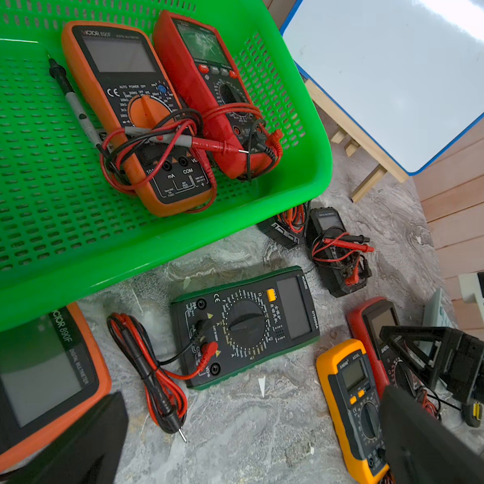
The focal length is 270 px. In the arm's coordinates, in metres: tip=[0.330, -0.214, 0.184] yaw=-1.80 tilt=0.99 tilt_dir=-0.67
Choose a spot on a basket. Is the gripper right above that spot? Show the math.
Basket: pixel (107, 272)
Going straight down, the gripper lands at: (149, 382)
Gap right in the picture ≈ -0.049 m
Gap up in the picture ≈ 0.054 m
Picture right, in the arm's axes = (cos(yaw), sin(yaw)) = (cos(-1.80), sin(-1.80)) = (-0.227, -0.974)
Picture up, in the arm's axes = (-sin(yaw), cos(yaw)) = (0.974, -0.227)
Move = gap right × picture right + gap up × picture up = -0.049 × (-0.227, -0.974) + 0.054 × (0.974, -0.227) = (0.064, 0.035) m
New position = tip + move = (0.330, -0.214) + (0.064, 0.035) = (0.394, -0.179) m
Distance to move = √(0.064² + 0.035²) = 0.073 m
Lined up (within 0.02 m)? 0.073 ≥ 0.02, so no
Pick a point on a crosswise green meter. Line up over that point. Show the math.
Crosswise green meter: pixel (245, 327)
Going straight down, the gripper lands at: (149, 382)
Gap right in the picture ≈ 0.082 m
Gap up in the picture ≈ 0.043 m
Picture right, in the arm's axes = (cos(yaw), sin(yaw)) = (cos(-1.80), sin(-1.80)) = (-0.227, -0.974)
Picture up, in the arm's axes = (-sin(yaw), cos(yaw)) = (0.974, -0.227)
Move = gap right × picture right + gap up × picture up = 0.082 × (-0.227, -0.974) + 0.043 × (0.974, -0.227) = (0.023, -0.090) m
New position = tip + move = (0.330, -0.214) + (0.023, -0.090) = (0.353, -0.304) m
Distance to move = √(0.023² + (-0.090)²) = 0.093 m
Lined up before the move (within 0.02 m)? 0.093 ≥ 0.02, so no
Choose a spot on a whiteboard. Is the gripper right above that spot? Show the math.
Whiteboard: pixel (417, 84)
Going straight down, the gripper lands at: (149, 382)
Gap right in the picture ≈ 0.258 m
Gap up in the picture ≈ 0.327 m
Picture right, in the arm's axes = (cos(yaw), sin(yaw)) = (cos(-1.80), sin(-1.80)) = (-0.227, -0.974)
Picture up, in the arm's axes = (-sin(yaw), cos(yaw)) = (0.974, -0.227)
Move = gap right × picture right + gap up × picture up = 0.258 × (-0.227, -0.974) + 0.327 × (0.974, -0.227) = (0.260, -0.326) m
New position = tip + move = (0.330, -0.214) + (0.260, -0.326) = (0.590, -0.540) m
Distance to move = √(0.260² + (-0.326)²) = 0.417 m
Lined up (within 0.02 m)? 0.417 ≥ 0.02, so no
